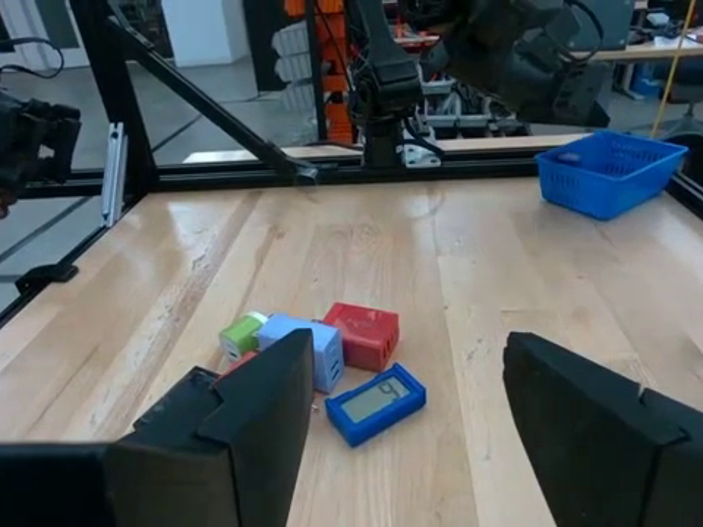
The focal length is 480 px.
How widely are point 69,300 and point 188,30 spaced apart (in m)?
5.16

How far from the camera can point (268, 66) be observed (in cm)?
405.5

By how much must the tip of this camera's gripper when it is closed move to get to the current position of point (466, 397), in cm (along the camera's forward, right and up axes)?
(22.6, 6.9, -7.6)

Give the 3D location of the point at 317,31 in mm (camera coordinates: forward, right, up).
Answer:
(2463, -177, 1208)

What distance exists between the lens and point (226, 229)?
0.60 m

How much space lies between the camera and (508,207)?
58.8 centimetres

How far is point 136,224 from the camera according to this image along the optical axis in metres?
0.63

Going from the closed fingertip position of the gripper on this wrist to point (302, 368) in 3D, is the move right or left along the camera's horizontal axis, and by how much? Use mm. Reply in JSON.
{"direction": "left", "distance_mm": 22}

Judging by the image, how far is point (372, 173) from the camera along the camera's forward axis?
2.235 ft

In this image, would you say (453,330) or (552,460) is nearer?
(552,460)

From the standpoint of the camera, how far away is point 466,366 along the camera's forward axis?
0.36m

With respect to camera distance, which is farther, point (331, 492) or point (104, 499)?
point (331, 492)

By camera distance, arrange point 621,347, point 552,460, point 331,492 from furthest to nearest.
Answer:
point 621,347
point 331,492
point 552,460

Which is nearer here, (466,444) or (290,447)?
(290,447)

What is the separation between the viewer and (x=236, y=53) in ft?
16.35

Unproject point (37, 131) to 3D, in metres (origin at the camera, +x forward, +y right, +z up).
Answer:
(0.436, -0.288, 0.121)

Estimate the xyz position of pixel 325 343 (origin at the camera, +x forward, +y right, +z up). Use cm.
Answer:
(33.0, -1.8, -5.6)

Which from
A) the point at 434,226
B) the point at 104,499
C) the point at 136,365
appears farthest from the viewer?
the point at 434,226

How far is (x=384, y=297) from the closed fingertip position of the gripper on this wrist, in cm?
33.8

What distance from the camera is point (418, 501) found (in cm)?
27.1

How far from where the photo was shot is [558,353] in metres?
0.09

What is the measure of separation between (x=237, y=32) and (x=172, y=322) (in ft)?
17.04

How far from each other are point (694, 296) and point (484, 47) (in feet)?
1.01

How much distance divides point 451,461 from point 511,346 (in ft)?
0.72

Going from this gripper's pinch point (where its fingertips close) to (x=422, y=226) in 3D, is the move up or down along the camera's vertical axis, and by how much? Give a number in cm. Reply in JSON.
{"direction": "up", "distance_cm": 6.3}

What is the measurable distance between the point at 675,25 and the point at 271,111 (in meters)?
2.57

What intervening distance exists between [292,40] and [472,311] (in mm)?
2516
